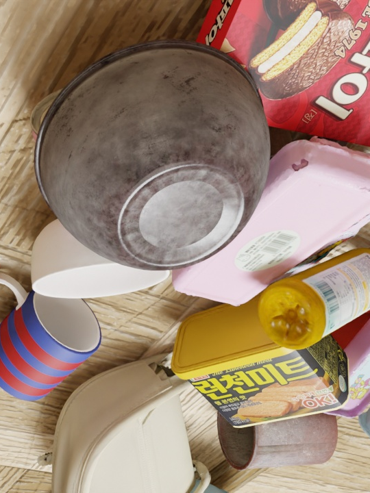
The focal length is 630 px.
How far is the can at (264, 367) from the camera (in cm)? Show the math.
Opposite edges: (170, 362), (348, 362)
Physical span ≈ 16.5 cm
Span in pixels = 348 − 170 = 178 px
Depth = focal length × physical span ÷ span in pixels = 630 × 16.5 ÷ 178 = 58.4 cm
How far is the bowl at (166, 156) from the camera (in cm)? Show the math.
Opposite edges: (34, 154), (269, 154)
Physical span ≈ 13.6 cm
Span in pixels = 269 − 34 = 235 px
Depth = focal length × physical span ÷ span in pixels = 630 × 13.6 ÷ 235 = 36.5 cm
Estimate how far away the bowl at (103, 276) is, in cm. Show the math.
Opposite edges: (40, 231), (156, 284)
Physical span ≈ 9.9 cm
Span in pixels = √((156 − 40)² + (284 − 231)²) = 128 px
Depth = focal length × physical span ÷ span in pixels = 630 × 9.9 ÷ 128 = 48.7 cm
